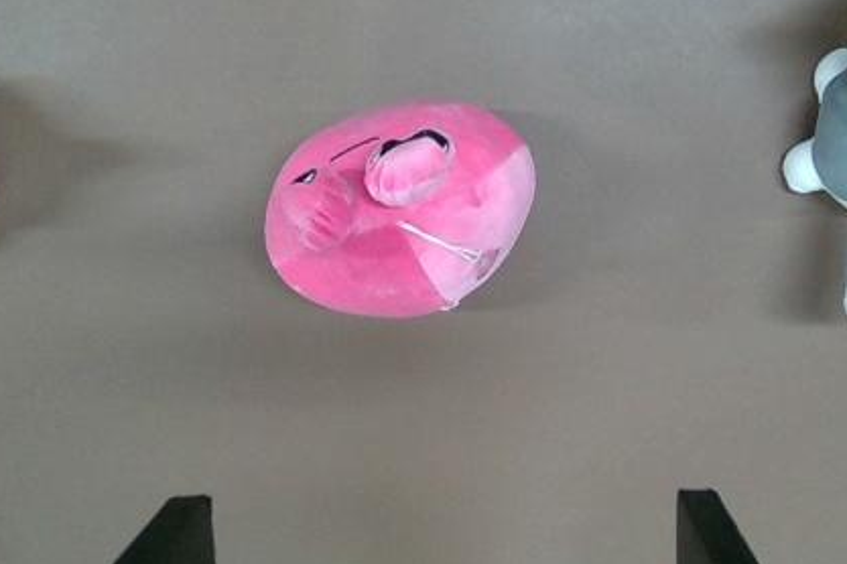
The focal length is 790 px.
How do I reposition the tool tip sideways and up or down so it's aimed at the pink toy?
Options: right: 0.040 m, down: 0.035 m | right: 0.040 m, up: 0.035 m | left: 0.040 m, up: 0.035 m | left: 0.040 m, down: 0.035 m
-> left: 0.040 m, up: 0.035 m
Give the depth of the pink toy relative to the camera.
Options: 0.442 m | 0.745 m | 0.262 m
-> 0.442 m
